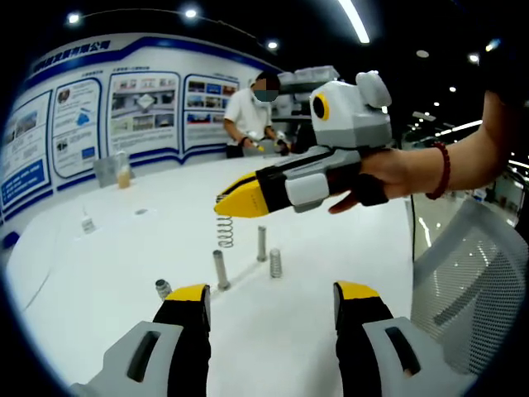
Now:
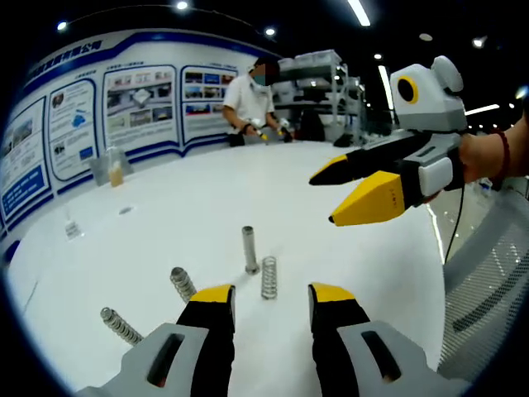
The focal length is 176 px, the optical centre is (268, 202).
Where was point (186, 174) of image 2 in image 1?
[193, 183]
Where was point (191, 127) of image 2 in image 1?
[191, 136]
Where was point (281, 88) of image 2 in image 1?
[280, 102]
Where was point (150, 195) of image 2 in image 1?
[162, 199]
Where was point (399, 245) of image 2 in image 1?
[376, 245]
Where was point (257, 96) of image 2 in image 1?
[257, 110]
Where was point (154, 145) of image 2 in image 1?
[154, 150]
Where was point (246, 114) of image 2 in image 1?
[245, 127]
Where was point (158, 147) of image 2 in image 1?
[158, 153]
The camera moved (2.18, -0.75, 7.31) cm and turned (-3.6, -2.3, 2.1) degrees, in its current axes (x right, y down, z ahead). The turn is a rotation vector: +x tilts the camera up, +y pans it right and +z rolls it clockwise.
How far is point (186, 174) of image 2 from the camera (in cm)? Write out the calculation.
In image 1: (193, 183)
Lens distortion: too large to triangulate
Depth by eye: about 59.8 cm
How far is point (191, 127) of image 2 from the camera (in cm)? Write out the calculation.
In image 1: (191, 136)
Lens distortion: too large to triangulate
Depth by eye: about 199.6 cm
